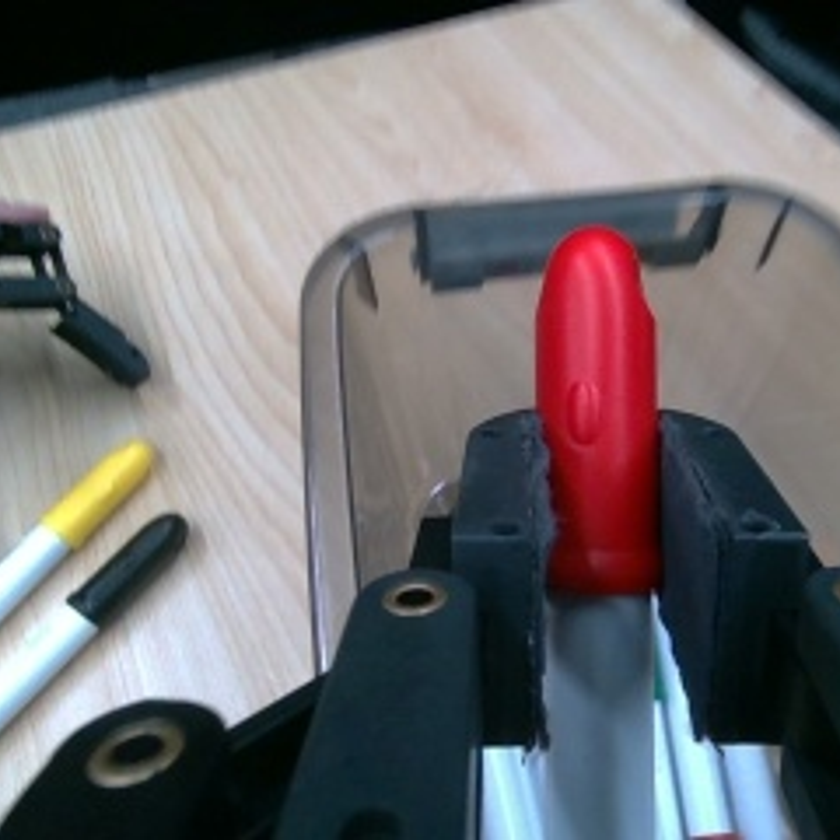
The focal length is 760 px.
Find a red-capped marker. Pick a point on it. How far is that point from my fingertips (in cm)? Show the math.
Where the fingertips would meet: pixel (594, 479), depth ≈ 11.2 cm
Red-capped marker: pixel (593, 320), depth ≈ 11.0 cm
Ahead = object depth - fingertip depth = 11.0 - 11.2 = -0.2 cm
Right of the fingertips ≈ 0.0 cm
Down from the fingertips ≈ -2.3 cm
Straight-line distance = sqrt(ahead^2 + right^2 + down^2) = sqrt((-0.2)^2 + 0.0^2 + (-2.3)^2) = 2.3 cm
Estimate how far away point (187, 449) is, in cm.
31.9
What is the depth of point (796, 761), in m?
0.073
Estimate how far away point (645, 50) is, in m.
0.512
